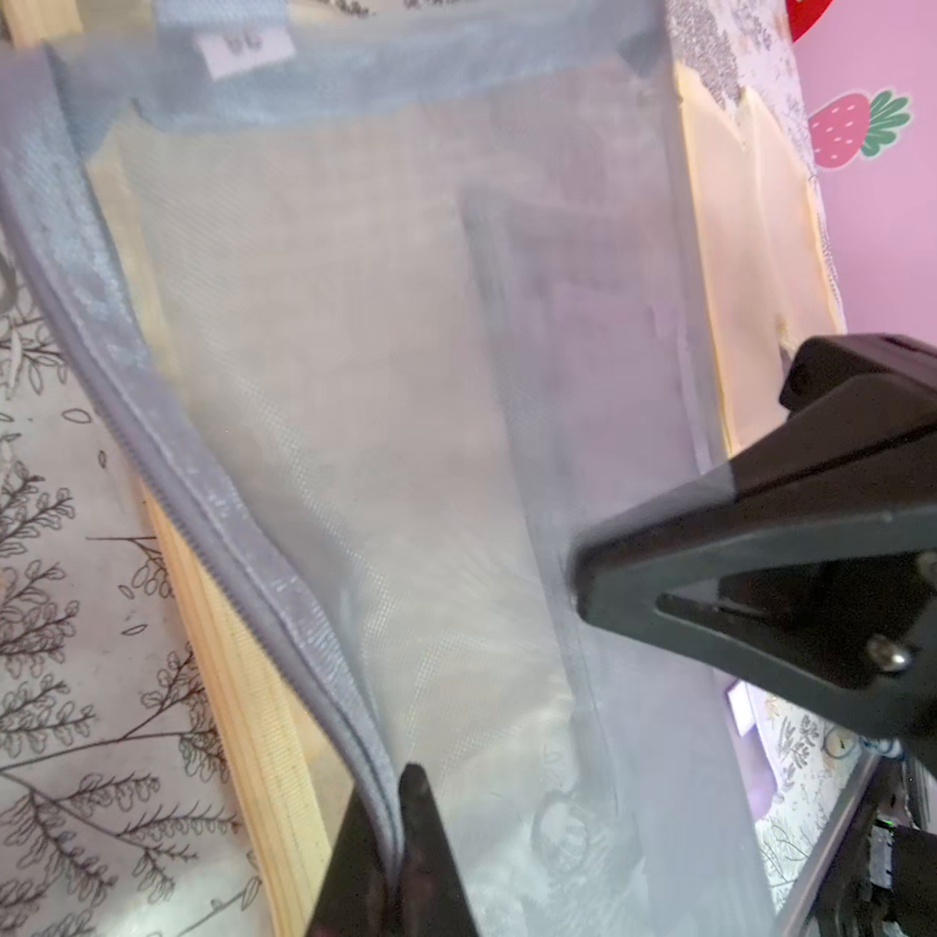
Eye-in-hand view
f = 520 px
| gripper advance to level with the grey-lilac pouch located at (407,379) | 83 mm |
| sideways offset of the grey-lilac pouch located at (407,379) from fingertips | 3 mm to the right |
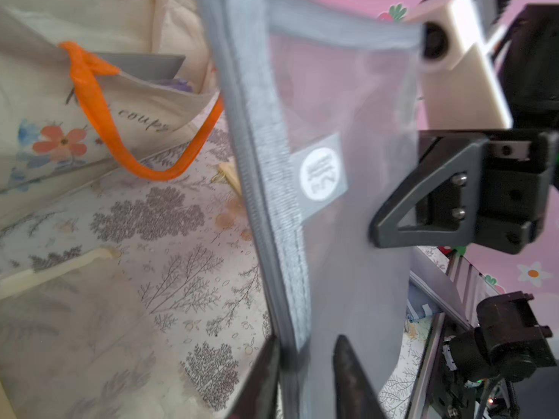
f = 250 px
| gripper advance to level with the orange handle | 141 mm |
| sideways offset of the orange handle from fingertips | 158 mm to the left |
